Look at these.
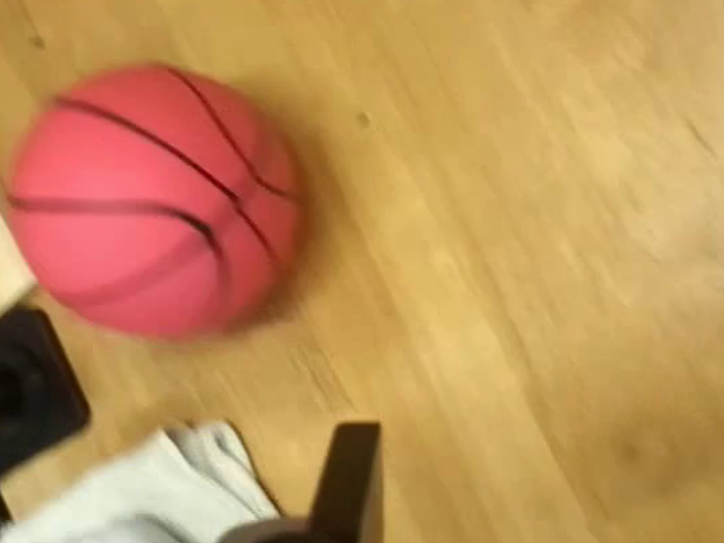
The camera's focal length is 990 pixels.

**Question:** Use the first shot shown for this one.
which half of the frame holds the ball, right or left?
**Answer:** left

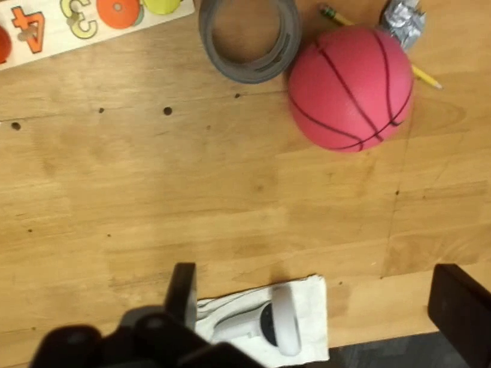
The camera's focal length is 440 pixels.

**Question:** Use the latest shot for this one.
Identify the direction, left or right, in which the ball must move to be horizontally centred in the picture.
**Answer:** left

